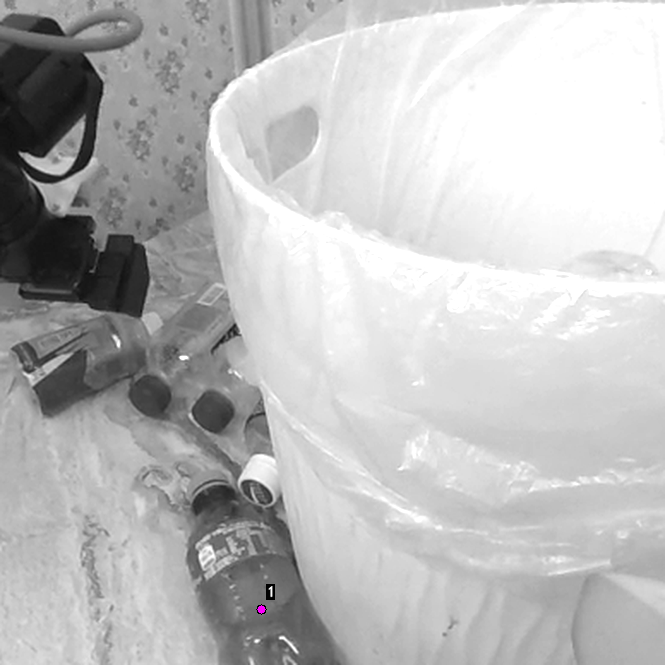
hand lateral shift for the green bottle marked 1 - 12 mm to the right
